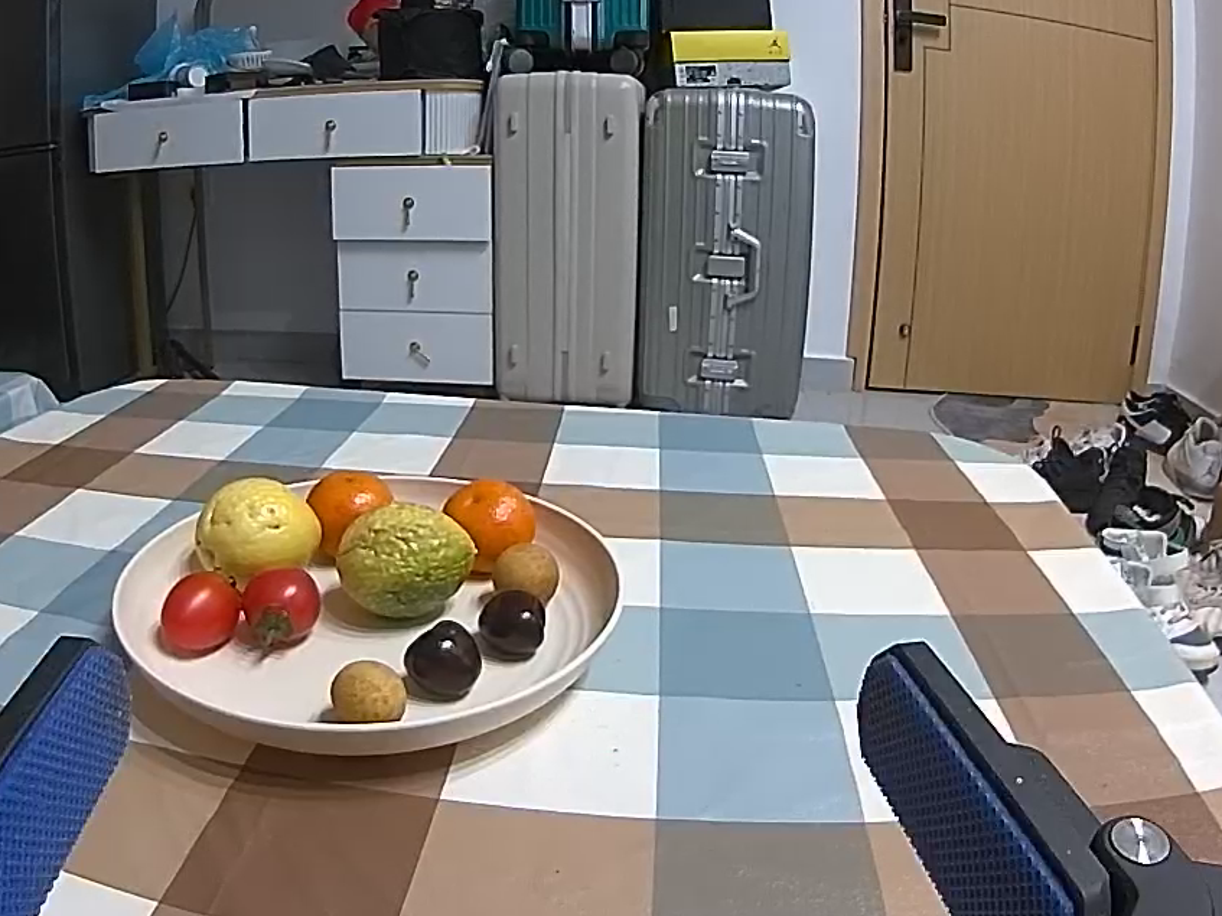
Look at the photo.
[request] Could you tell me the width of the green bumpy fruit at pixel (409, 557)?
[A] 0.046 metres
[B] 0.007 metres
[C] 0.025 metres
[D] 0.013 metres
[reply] A
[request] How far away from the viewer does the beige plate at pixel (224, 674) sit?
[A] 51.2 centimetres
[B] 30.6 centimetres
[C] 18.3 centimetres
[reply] B
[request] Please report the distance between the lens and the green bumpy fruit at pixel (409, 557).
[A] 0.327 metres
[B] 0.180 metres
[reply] A
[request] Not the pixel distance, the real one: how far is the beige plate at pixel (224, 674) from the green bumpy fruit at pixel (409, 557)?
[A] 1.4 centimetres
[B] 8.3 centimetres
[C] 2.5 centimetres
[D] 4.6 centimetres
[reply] B
